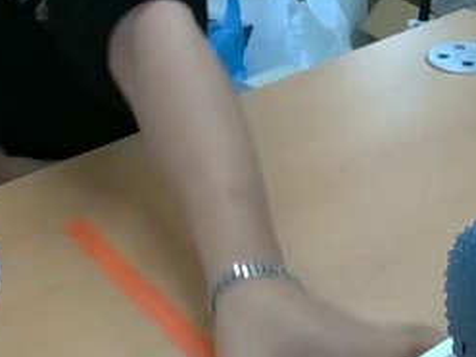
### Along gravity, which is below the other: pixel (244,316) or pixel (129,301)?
Pixel (129,301)

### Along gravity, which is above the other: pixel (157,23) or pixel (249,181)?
Pixel (157,23)

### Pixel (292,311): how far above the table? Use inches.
2.1 in

